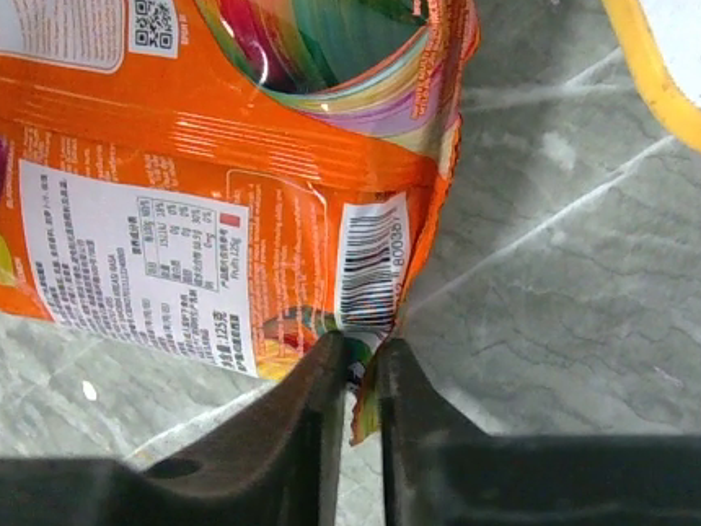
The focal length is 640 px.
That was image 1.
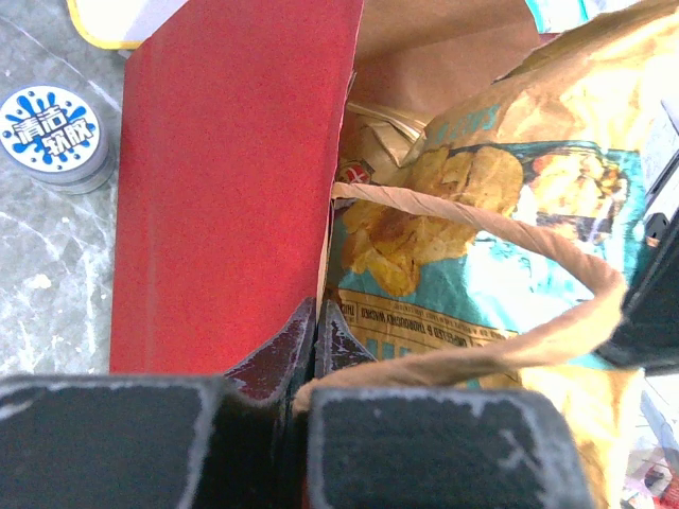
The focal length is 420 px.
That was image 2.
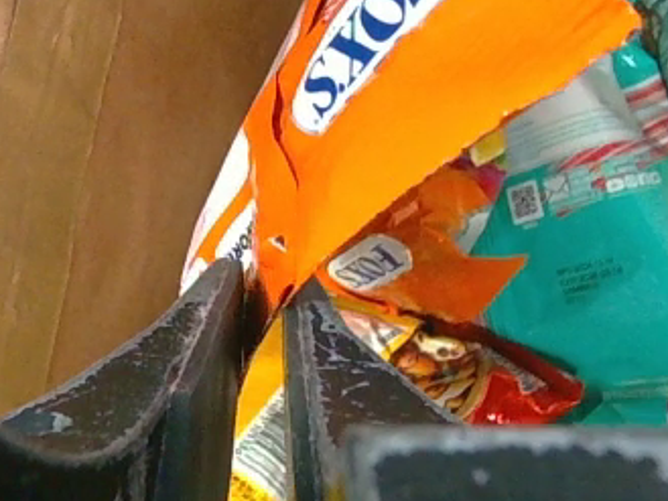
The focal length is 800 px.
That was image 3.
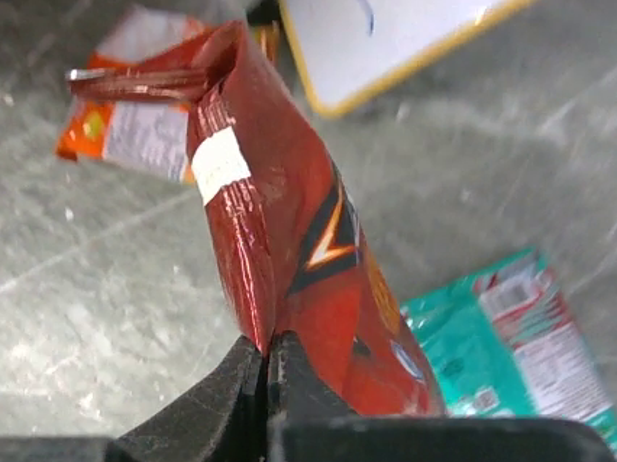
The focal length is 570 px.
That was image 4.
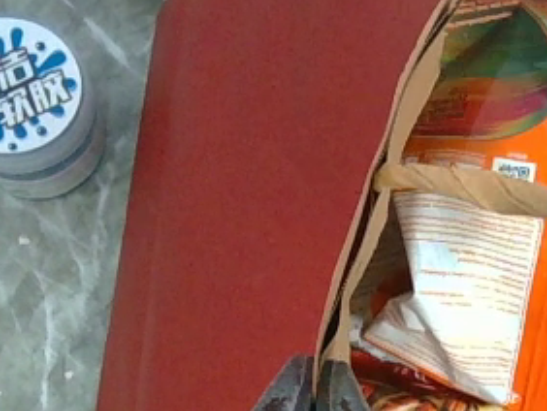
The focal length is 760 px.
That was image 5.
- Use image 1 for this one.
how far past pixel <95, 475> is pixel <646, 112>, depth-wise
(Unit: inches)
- 3.5 inches
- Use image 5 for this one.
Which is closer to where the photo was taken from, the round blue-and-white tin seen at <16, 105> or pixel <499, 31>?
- pixel <499, 31>
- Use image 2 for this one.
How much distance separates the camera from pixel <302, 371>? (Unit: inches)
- 3.4 inches
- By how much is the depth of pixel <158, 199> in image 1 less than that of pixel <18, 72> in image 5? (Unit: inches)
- 7.5 inches
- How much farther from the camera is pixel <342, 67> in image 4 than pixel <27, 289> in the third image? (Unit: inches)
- 7.2 inches
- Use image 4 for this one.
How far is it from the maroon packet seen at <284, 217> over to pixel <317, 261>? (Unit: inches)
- 0.7 inches
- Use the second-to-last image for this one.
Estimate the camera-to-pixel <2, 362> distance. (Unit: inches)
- 16.8 inches
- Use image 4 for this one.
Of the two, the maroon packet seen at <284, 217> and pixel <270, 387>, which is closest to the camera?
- pixel <270, 387>
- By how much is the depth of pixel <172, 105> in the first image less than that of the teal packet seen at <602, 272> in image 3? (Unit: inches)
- 4.0 inches
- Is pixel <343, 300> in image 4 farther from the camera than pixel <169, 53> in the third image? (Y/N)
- N
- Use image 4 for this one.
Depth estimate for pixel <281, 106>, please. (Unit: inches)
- 6.5 inches
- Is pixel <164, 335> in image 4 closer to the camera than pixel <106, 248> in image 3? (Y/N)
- N
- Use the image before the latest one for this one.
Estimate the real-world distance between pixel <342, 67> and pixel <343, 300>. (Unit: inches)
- 10.5 inches
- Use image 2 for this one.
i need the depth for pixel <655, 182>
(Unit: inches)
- 25.8 inches
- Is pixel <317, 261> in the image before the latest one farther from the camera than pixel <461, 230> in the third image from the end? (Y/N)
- N
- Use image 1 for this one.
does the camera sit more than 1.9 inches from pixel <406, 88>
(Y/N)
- Y
